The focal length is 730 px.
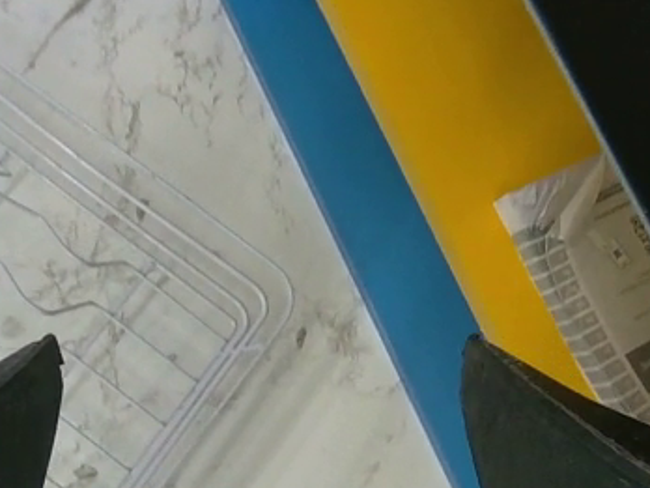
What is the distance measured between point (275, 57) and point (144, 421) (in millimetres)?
252

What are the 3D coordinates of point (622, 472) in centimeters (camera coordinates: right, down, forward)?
(3.4, 2.6, 8.5)

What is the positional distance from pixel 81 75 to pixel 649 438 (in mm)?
445

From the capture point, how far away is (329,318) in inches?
18.33

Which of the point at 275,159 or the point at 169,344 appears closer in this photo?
the point at 169,344

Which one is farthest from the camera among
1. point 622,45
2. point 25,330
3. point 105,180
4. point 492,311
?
point 105,180

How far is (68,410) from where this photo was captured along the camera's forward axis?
0.414 meters

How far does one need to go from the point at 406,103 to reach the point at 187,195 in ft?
0.566

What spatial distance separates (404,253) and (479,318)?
139 mm

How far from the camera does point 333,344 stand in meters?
0.462

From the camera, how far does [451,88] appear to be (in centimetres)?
36.1

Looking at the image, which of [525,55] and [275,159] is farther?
[275,159]

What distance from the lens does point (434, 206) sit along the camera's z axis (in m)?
0.344

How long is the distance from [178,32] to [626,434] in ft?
1.482

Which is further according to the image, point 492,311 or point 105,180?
point 105,180

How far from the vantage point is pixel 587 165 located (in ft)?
1.126

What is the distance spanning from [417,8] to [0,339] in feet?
0.974

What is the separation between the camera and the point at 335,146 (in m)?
0.486

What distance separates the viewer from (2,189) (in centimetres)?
43.8

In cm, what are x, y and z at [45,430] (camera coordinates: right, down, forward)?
(-5.4, 3.6, 13.7)

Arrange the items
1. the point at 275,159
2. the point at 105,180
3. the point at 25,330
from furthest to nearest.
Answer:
1. the point at 275,159
2. the point at 105,180
3. the point at 25,330

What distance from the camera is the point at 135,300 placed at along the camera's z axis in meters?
0.440

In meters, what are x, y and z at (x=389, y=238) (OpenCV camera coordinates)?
(0.041, -0.003, 0.478)
